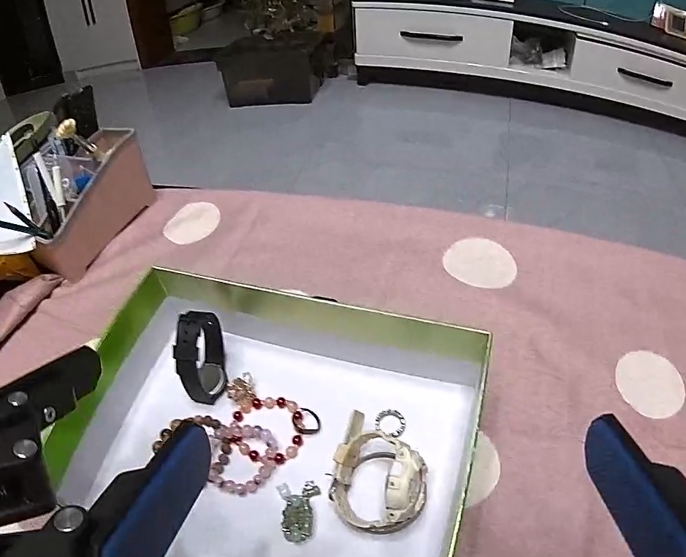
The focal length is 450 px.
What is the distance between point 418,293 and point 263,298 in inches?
5.83

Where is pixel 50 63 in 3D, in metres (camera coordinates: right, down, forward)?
(-2.166, -1.544, 2.471)

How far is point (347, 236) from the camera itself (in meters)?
0.466

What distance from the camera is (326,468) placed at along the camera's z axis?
302 mm

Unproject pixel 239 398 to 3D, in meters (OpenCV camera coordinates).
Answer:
(-0.082, 0.092, 0.336)

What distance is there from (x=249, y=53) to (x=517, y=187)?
1.124 meters

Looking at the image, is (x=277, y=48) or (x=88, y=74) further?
(x=88, y=74)

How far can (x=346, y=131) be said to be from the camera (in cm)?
150.2

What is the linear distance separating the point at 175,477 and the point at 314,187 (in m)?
1.236

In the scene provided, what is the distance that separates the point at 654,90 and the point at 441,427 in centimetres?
171.2

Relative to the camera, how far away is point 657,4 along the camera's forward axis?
4.145 feet

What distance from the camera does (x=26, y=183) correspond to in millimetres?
460

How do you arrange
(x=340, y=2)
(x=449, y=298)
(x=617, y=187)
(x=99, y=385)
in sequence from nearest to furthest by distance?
(x=99, y=385)
(x=449, y=298)
(x=617, y=187)
(x=340, y=2)

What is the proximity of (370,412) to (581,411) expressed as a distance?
6.58 inches

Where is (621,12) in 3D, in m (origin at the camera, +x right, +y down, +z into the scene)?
(1.122, -1.152, 1.378)

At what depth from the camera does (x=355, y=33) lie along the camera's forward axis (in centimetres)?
157.7

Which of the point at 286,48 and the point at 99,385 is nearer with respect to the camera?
the point at 99,385

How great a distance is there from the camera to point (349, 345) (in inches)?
13.39

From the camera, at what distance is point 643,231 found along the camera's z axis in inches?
42.19

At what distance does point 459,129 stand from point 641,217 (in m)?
0.680

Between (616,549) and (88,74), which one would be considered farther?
(88,74)

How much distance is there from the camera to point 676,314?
0.355m

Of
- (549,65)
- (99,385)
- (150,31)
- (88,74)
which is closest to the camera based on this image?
(99,385)
